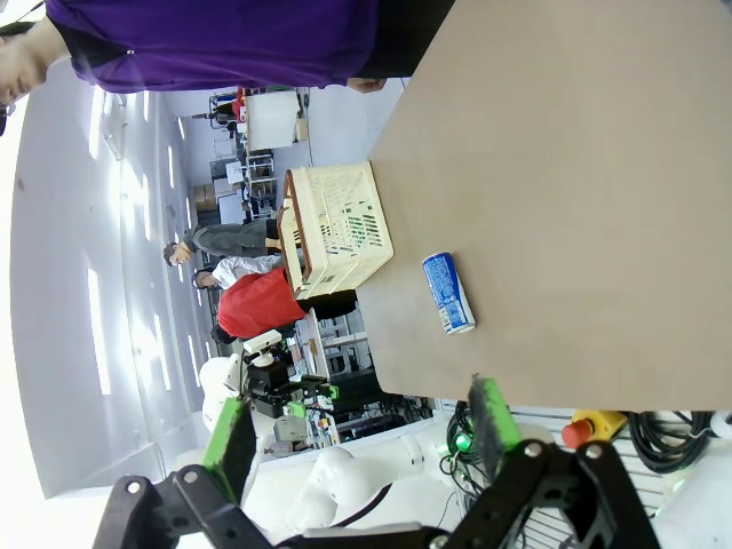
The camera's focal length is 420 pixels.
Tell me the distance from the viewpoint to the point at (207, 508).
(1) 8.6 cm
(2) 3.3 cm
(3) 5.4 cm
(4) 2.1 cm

1

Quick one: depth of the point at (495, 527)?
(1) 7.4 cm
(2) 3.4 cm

1

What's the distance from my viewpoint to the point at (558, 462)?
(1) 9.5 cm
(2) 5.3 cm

1

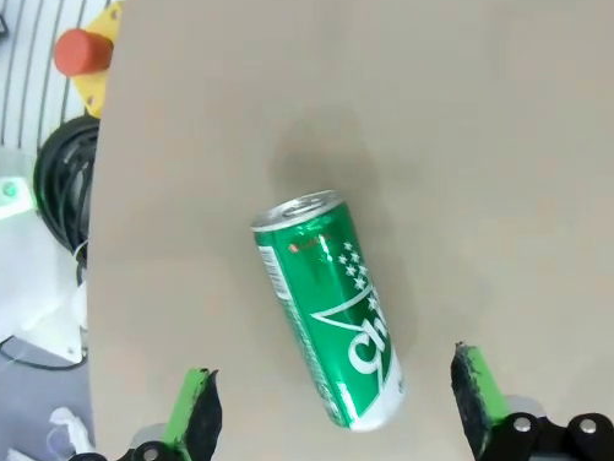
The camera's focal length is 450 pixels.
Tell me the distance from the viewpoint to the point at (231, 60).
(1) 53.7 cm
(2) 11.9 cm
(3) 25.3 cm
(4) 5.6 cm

3

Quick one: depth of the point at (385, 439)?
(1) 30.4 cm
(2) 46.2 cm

1

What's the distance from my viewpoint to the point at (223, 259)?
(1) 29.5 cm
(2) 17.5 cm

1

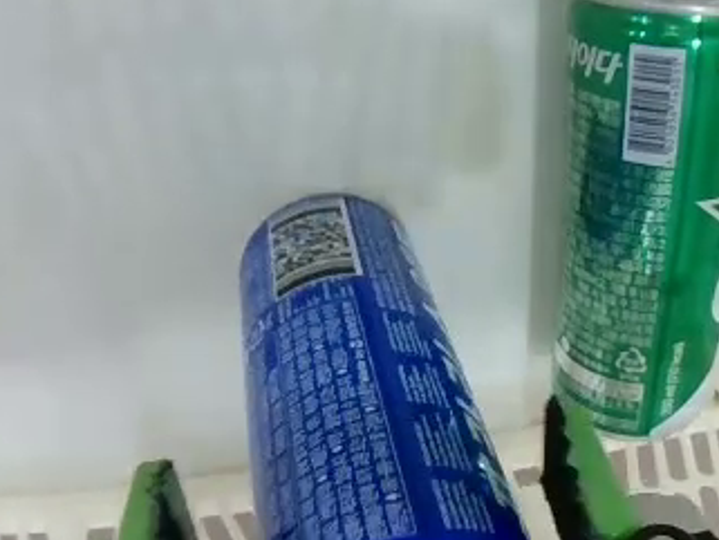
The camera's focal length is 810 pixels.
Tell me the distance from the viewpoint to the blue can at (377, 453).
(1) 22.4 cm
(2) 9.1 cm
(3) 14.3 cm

3

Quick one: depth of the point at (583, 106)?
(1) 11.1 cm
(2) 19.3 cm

2

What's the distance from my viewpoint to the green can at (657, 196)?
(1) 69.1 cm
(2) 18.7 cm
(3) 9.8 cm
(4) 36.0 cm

2

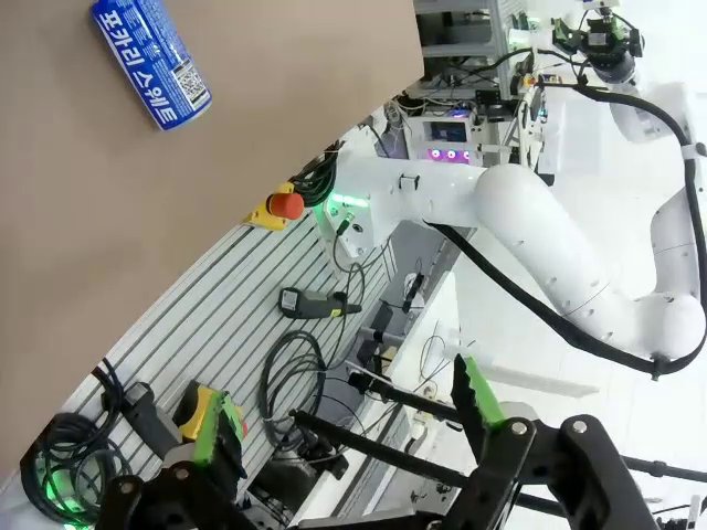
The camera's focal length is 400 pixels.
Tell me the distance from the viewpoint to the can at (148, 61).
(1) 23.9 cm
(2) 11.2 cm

1

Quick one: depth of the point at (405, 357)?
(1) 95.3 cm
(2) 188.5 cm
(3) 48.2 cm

1

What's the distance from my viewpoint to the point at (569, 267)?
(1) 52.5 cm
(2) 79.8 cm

1

